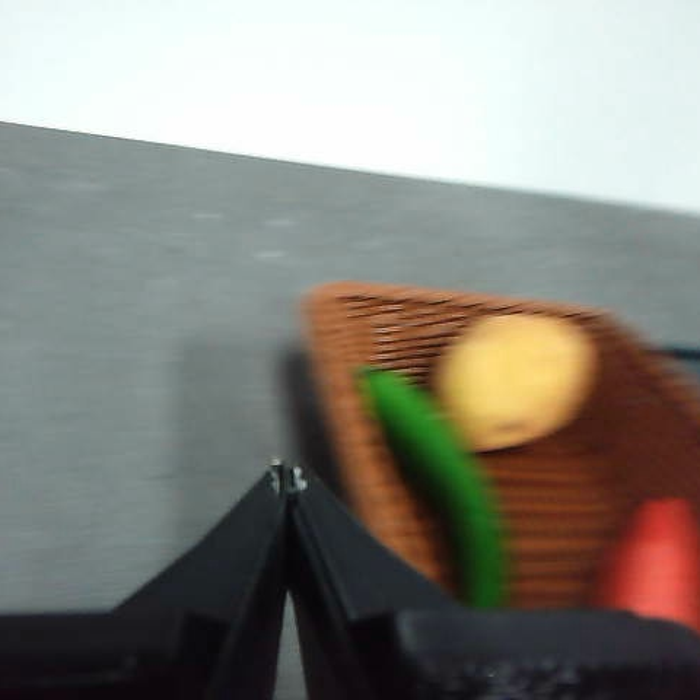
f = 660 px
Operator: Fingertips to the carrot at x=664, y=562, what's the distance in inches? Round it.
Robot: Around 8 in
Operator: what move, relative to the hand itself, reaches the long green vegetable at x=446, y=489
Answer in inches. Round it.
Robot: Right 3 in, down 3 in and forward 5 in
